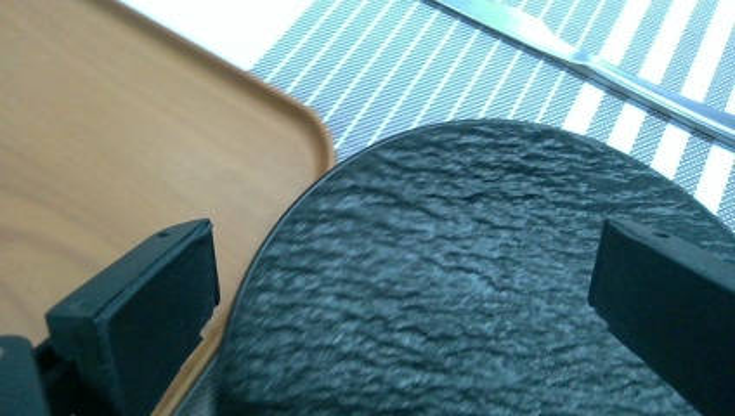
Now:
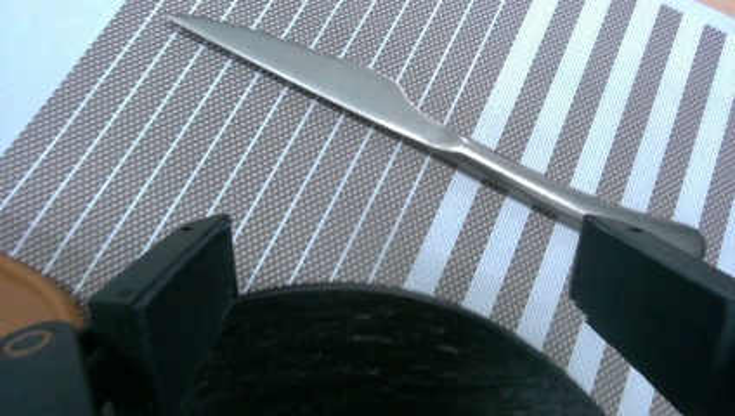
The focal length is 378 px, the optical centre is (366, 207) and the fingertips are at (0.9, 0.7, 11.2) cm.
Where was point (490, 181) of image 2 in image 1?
[615, 89]
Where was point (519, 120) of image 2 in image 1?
[636, 47]
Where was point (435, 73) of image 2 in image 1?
[569, 14]
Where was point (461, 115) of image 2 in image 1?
[590, 41]
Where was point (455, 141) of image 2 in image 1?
[586, 59]
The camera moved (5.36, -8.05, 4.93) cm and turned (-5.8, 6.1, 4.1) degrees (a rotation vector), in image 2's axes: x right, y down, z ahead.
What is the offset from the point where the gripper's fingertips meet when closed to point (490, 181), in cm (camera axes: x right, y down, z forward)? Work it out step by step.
In image 1: (615, 89)
Lens distortion: small
With the camera's turn undone = (615, 89) rotated by (5.8, -6.1, -4.1) degrees = (559, 38)
Disparity in y = 38 - 181 = -143 px
Pixels from centre = 38 - 207 = -169 px
Depth = (focal length × move down - pixels from centre × move ahead) / disparity = (378 × (-8.05) - (-169) × 4.93) / (-143) = (-3042.9 - (-833.17)) / (-143) = -2209.73 / (-143) = 15.5 cm
Right of the camera = (x - centre x) × depth / focal length = (490 - 366) × 15.5 / 378 = 5.1 cm
Down from the camera = (y - centre y) × depth / focal length = (181 - 207) × 15.5 / 378 = -1.1 cm
Offset = (right, down, depth) - fingertips = (5.1, -1.1, 15.5) - (0.9, 0.7, 11.2) = (4.2, -1.8, 4.3) cm
Would closing now pinch that exact spot? no
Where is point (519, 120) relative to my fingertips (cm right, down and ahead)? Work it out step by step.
In image 1: (636, 47)
Lens distortion: small
With the camera's turn undone = (636, 47) rotated by (5.8, -6.1, -4.1) degrees = (578, -5)
Disparity in y = -5 - 120 = -125 px
Pixels from centre = -5 - 207 = -212 px
Depth = (focal length × move down - pixels from centre × move ahead) / disparity = (378 × (-8.05) - (-212) × 4.93) / (-125) = (-3042.9 - (-1045.16)) / (-125) = -1997.74 / (-125) = 16.0 cm
Right of the camera = (x - centre x) × depth / focal length = (519 - 366) × 16.0 / 378 = 6.5 cm
Down from the camera = (y - centre y) × depth / focal length = (120 - 207) × 16.0 / 378 = -3.7 cm
Offset = (right, down, depth) - fingertips = (6.5, -3.7, 16.0) - (0.9, 0.7, 11.2) = (5.6, -4.4, 4.8) cm
Would closing now pinch that exact spot? no
